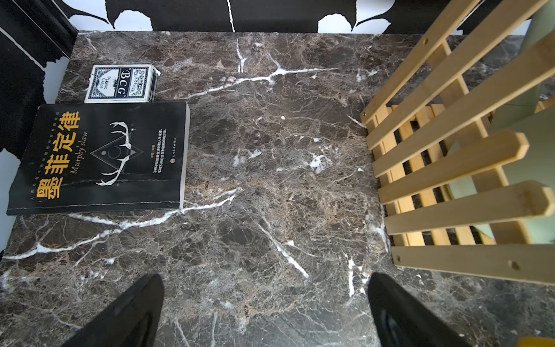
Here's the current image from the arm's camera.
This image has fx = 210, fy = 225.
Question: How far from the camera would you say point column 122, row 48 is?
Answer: ~13.6 inches.

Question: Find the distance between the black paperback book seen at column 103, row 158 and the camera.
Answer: ~10.7 inches.

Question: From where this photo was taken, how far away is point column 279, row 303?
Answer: ~10.3 inches.

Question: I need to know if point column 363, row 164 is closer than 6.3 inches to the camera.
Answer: No.

